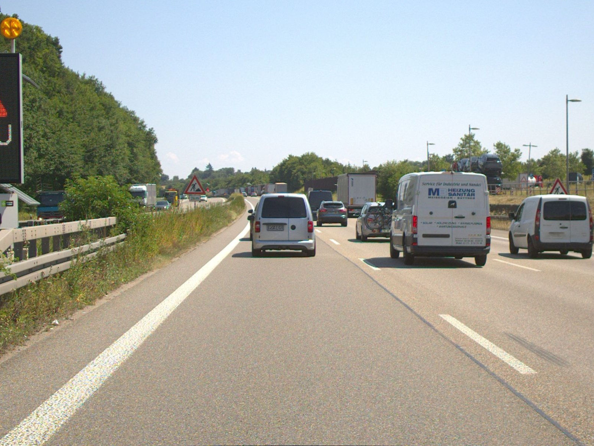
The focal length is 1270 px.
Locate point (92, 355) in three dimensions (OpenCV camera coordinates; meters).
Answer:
(-2.09, 1.34, 12.96)

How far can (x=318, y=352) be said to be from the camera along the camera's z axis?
13292 millimetres

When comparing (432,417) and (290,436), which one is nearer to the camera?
(290,436)

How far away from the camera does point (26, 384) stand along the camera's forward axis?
36.0 ft

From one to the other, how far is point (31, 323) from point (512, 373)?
18.6ft

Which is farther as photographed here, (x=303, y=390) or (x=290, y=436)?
(x=303, y=390)

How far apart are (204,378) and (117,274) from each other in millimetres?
10598

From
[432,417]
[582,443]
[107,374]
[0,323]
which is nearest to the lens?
[582,443]

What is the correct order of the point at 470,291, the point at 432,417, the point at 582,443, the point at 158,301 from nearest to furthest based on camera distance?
the point at 582,443 → the point at 432,417 → the point at 158,301 → the point at 470,291

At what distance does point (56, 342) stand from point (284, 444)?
6.50m

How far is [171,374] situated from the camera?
38.2 ft

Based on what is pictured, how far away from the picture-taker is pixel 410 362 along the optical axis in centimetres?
1253

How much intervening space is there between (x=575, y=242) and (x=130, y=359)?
23.7m

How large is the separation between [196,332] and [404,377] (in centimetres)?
448

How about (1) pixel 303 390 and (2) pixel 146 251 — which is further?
(2) pixel 146 251

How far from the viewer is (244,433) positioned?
8.67m

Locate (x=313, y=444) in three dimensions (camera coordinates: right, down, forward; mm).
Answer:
(107, 1416, 8203)

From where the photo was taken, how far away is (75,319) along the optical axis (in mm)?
16729

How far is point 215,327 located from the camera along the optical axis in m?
16.0

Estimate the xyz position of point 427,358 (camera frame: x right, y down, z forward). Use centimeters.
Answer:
(132, 136, 1289)

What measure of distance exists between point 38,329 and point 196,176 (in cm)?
5185

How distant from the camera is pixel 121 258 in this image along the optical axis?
25281 mm

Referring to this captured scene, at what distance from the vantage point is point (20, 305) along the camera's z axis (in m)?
14.1
